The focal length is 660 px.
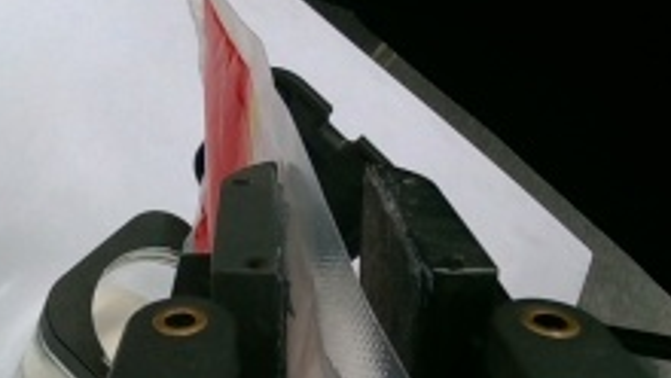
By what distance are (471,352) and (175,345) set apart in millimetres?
37

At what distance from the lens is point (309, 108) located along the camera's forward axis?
0.227 metres

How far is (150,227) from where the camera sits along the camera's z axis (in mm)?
258

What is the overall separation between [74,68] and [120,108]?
0.036 meters

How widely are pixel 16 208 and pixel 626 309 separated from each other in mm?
1552

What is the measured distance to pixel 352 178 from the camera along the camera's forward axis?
231mm

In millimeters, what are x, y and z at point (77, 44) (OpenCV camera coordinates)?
(-156, -88, 388)

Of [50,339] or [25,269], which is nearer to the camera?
[50,339]

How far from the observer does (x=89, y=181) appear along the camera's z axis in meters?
0.346

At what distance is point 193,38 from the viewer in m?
0.440

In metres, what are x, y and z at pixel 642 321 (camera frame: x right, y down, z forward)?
(0.692, 0.304, 1.588)

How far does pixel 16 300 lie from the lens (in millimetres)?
294

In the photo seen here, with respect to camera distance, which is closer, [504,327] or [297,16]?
[504,327]

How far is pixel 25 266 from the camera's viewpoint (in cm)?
30.4

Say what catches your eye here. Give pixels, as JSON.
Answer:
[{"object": "packet", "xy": [327, 303]}, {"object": "round container", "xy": [120, 303]}]

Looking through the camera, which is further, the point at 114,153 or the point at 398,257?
the point at 114,153

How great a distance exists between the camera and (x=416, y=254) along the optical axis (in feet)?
0.277
